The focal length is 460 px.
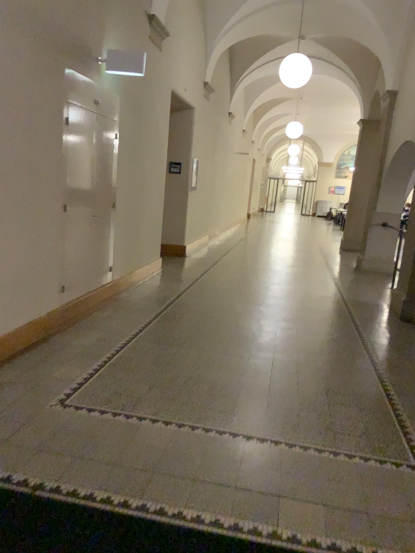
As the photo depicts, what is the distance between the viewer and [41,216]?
354 cm

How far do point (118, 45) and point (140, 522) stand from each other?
14.2ft

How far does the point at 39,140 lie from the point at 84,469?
235 centimetres

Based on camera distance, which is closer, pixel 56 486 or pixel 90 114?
pixel 56 486

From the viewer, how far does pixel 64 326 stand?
411 centimetres

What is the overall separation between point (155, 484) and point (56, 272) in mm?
2274

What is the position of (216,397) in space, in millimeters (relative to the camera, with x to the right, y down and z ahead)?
(62, 833, 3002)

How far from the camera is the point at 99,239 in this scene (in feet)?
15.5

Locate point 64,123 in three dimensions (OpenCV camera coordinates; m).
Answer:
(-1.16, -1.21, 3.76)

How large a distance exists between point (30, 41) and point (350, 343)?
3.65 meters

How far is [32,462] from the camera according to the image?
85.8 inches

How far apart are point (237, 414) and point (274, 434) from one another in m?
0.28

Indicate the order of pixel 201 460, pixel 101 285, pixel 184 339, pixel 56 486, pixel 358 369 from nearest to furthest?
pixel 56 486, pixel 201 460, pixel 358 369, pixel 184 339, pixel 101 285

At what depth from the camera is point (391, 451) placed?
2551 mm

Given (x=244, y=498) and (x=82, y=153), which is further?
(x=82, y=153)

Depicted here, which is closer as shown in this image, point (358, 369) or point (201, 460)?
point (201, 460)

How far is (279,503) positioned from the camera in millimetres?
2049

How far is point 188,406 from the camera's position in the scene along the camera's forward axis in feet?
9.38

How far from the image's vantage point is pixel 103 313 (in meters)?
4.63

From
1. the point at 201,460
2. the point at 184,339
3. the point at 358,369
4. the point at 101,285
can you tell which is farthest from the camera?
the point at 101,285

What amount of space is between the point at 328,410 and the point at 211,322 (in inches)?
72.0

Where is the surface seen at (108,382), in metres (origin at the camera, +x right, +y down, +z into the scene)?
(-0.67, 0.76, 3.10)

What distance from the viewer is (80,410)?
2691 millimetres
